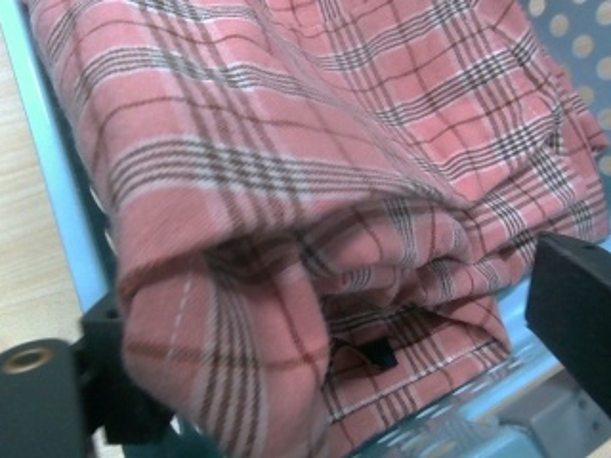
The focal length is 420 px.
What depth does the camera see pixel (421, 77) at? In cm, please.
16.9cm
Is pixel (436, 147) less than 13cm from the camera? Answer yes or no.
no
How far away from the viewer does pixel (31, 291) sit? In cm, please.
18.3cm
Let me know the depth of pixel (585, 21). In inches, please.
6.6in
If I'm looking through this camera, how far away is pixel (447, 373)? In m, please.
0.134m
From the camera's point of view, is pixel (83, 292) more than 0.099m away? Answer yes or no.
no
